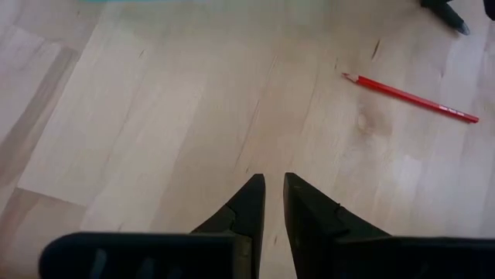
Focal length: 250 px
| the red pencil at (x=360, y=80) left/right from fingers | 10 cm to the right. |
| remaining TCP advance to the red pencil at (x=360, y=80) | 16 cm. |
